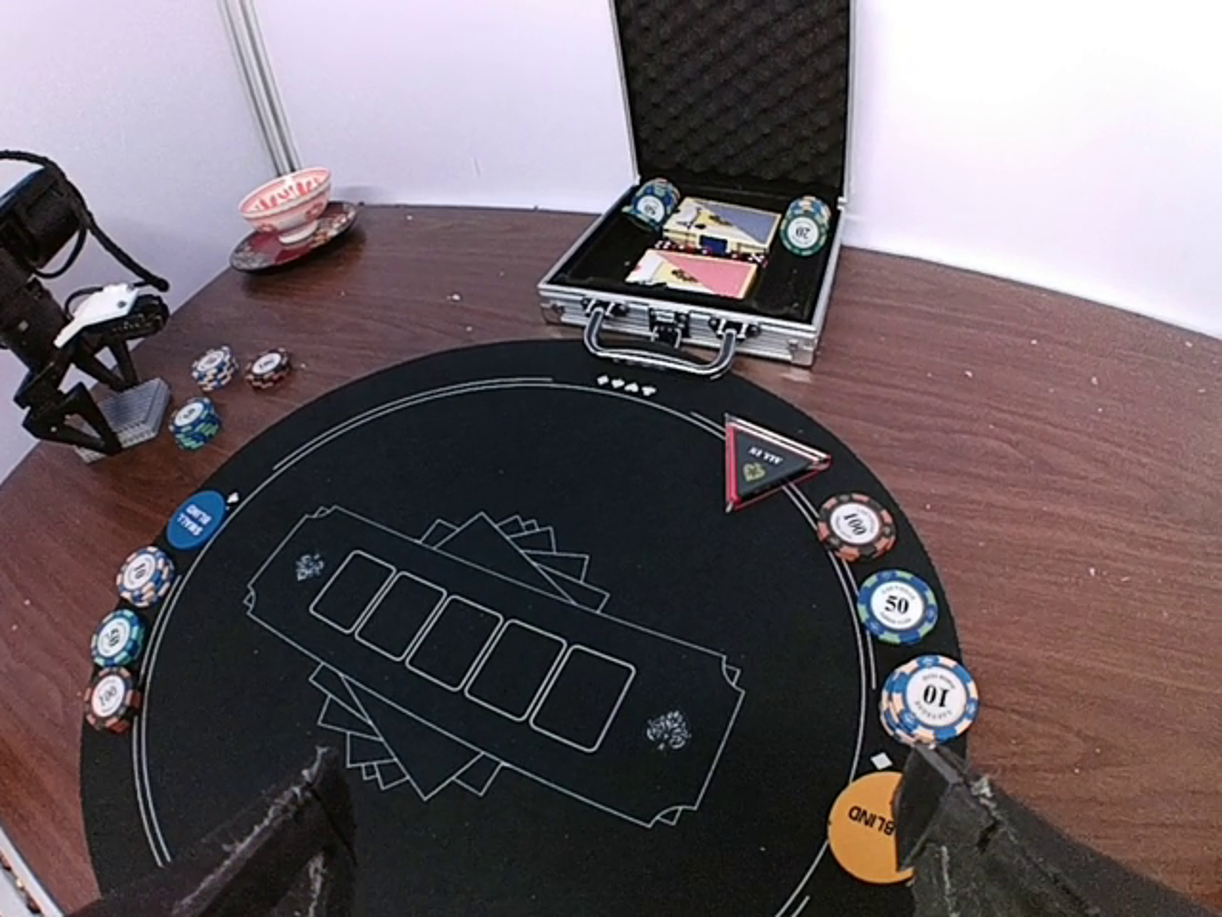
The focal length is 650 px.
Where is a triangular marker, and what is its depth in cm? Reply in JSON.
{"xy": [766, 459], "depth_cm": 36.2}
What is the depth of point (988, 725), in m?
0.245
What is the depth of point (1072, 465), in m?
0.345
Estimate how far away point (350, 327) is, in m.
0.517
